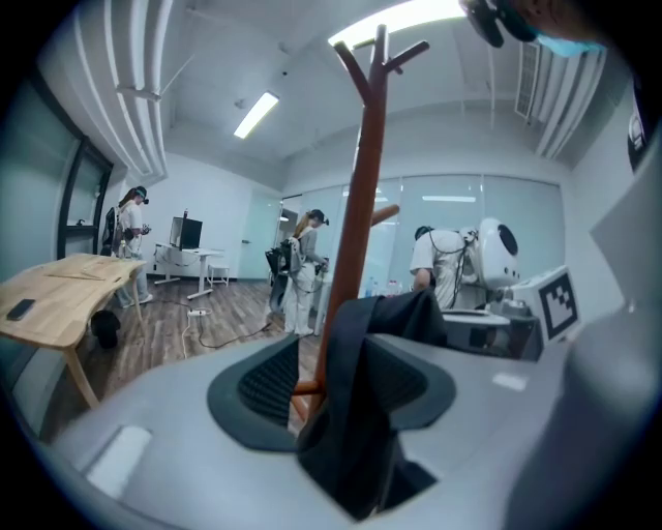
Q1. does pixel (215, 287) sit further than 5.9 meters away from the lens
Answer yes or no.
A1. no

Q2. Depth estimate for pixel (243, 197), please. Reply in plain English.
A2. The camera sees pixel (243, 197) at a depth of 3.34 meters.

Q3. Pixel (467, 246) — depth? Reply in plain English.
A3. The camera is separated from pixel (467, 246) by 0.72 meters.

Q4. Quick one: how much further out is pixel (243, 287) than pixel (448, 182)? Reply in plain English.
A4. Along the optical axis, pixel (243, 287) is offset behind pixel (448, 182) by 1.63 meters.

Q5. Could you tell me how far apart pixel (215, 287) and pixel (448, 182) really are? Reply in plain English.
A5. The direct distance between pixel (215, 287) and pixel (448, 182) works out to 4.56 meters.

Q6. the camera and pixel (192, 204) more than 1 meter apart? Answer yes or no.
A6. yes

